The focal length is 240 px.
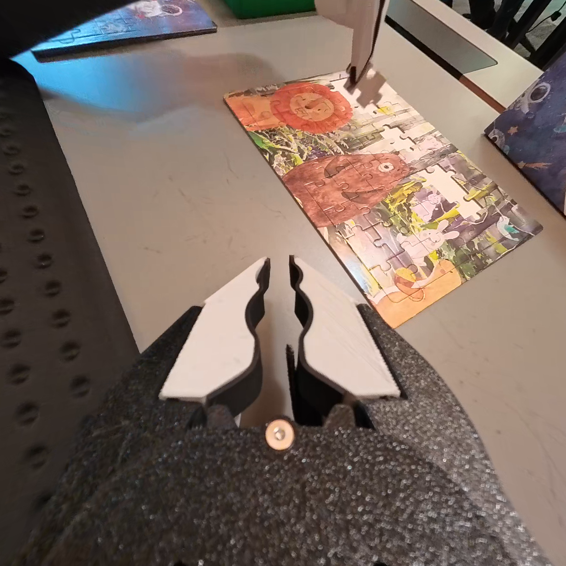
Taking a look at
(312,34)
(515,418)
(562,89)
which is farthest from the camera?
(312,34)

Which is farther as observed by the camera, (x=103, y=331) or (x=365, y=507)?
(x=103, y=331)

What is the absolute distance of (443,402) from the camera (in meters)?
0.062

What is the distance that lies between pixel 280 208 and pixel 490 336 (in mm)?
202

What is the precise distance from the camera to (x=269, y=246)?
19.9 cm

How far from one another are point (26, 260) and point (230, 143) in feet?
0.625

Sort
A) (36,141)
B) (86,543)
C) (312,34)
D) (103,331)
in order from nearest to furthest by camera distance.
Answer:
(86,543), (103,331), (36,141), (312,34)

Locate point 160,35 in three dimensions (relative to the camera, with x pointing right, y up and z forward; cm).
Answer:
(-15.1, 30.7, 29.4)

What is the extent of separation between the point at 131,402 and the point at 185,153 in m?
0.234

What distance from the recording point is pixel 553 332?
19.7cm

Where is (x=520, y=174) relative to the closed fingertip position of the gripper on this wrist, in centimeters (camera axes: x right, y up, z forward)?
(27.5, 11.1, 12.3)

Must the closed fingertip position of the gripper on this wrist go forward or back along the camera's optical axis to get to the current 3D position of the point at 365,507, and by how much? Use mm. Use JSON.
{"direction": "back", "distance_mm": 111}

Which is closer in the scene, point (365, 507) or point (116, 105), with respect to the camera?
point (365, 507)

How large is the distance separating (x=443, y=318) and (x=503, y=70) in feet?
1.507

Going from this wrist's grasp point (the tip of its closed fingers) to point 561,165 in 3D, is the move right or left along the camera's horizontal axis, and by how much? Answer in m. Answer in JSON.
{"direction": "right", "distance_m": 0.291}

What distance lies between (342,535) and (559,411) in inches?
9.33

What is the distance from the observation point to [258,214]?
21.0 cm

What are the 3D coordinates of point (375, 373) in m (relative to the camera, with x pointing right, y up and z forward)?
(0.027, -0.026, 0.069)

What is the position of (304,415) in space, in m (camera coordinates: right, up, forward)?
(0.014, -0.085, 0.152)

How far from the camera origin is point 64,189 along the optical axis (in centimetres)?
18.4

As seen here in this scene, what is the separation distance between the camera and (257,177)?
8.94 inches

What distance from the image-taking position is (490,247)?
226mm

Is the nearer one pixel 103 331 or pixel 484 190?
pixel 103 331

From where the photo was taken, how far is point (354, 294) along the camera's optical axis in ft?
0.624

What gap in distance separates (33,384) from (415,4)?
0.742m

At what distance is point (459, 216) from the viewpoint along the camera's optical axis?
0.237 m

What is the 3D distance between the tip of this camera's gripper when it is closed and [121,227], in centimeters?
13.6
